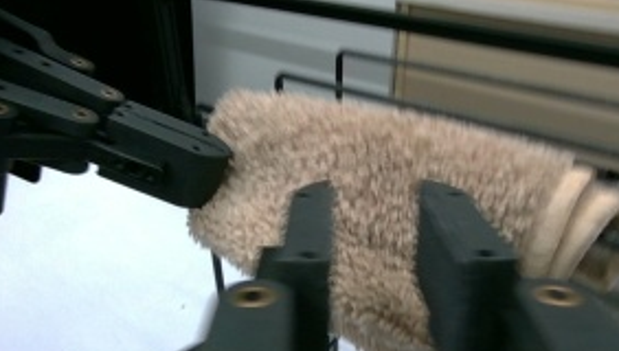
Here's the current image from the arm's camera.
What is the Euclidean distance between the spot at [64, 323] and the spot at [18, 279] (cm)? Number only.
9.1

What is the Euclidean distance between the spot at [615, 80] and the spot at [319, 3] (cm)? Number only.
76.4

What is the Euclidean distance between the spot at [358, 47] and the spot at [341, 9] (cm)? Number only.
36.6

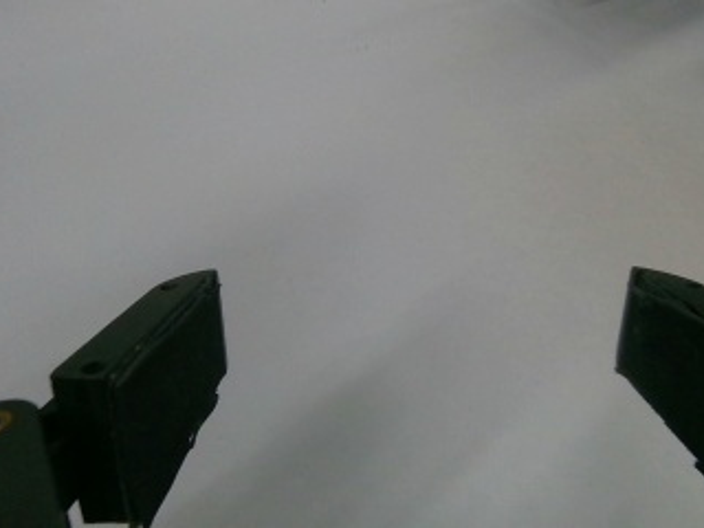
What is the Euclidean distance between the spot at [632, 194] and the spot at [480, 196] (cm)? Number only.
7.2

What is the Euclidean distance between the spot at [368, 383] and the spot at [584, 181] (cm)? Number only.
14.2

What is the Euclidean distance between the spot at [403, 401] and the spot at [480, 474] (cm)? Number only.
3.0

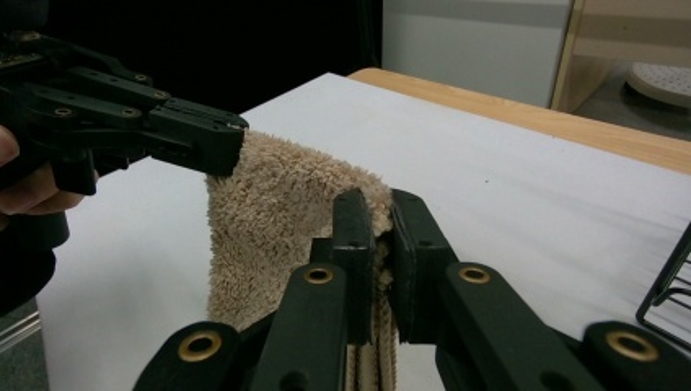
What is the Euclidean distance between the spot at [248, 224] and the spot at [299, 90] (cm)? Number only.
49.9

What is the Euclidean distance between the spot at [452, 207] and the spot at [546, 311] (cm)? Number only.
12.1

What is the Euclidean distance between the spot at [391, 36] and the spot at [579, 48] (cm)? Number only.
83.5

